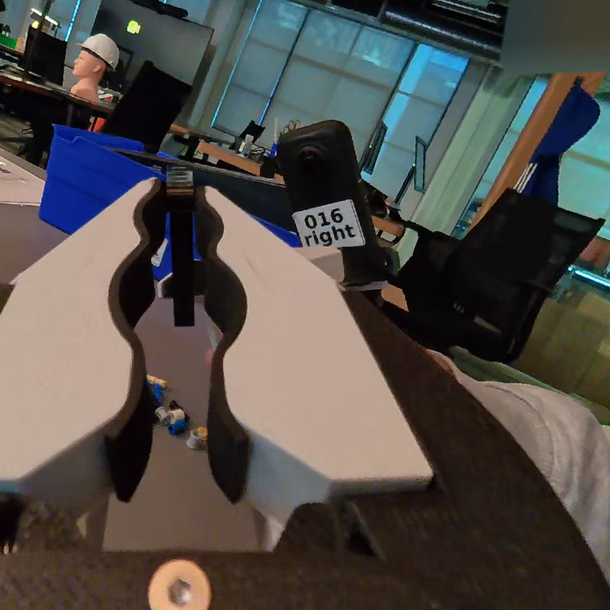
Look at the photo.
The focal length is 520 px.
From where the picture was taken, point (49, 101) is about 242 centimeters away.
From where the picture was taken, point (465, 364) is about 387 centimeters away.
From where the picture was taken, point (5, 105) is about 220 centimeters away.
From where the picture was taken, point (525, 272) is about 239 centimeters away.
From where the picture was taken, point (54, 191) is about 49 centimeters away.
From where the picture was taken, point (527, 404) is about 38 centimeters away.
